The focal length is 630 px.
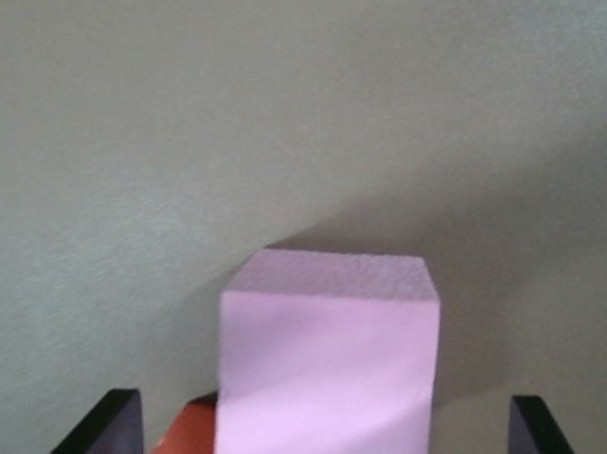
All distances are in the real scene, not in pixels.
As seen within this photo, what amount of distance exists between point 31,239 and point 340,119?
122 mm

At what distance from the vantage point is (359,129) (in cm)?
22.1

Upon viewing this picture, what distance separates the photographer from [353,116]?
221 mm

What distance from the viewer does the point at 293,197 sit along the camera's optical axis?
0.745 feet

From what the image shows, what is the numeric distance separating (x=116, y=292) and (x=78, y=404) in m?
0.047

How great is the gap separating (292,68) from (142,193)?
0.071 meters

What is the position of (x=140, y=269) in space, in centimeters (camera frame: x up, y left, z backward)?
(-1.5, 5.9, -23.7)

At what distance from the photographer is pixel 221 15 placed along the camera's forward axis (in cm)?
22.1

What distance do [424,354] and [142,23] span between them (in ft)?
0.494

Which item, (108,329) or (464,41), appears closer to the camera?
(464,41)

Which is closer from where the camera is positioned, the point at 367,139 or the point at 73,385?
the point at 367,139

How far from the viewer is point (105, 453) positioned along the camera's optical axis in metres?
0.137

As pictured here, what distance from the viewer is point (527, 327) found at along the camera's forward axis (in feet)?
0.735

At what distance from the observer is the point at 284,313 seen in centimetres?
17.2

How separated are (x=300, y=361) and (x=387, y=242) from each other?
0.224 ft

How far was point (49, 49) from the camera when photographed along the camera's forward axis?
23.0cm

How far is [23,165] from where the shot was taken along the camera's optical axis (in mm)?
237

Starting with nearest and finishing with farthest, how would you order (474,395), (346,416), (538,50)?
(346,416) < (538,50) < (474,395)

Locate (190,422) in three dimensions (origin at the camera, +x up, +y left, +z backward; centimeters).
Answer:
(-6.9, 3.9, -22.9)

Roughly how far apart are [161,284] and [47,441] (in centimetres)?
7.7

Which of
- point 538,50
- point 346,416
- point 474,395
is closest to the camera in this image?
point 346,416

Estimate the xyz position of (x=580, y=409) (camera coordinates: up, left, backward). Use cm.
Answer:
(-6.8, -10.3, -22.6)

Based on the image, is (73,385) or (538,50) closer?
(538,50)
